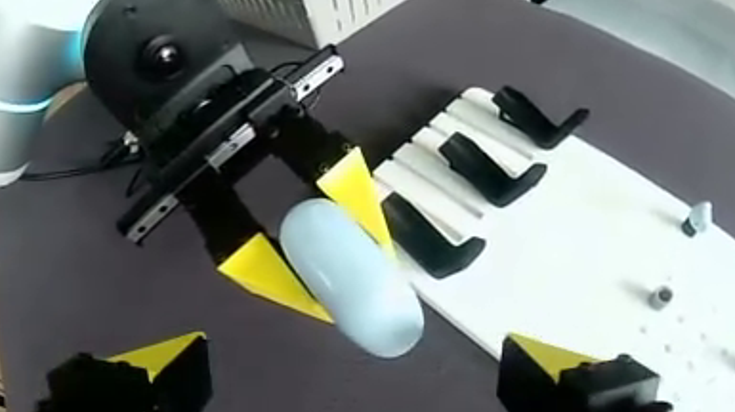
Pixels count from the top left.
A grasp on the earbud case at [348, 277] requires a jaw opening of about 23 millimetres.
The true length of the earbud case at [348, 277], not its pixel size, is 52 millimetres.
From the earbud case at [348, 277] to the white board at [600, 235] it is 183 millimetres.
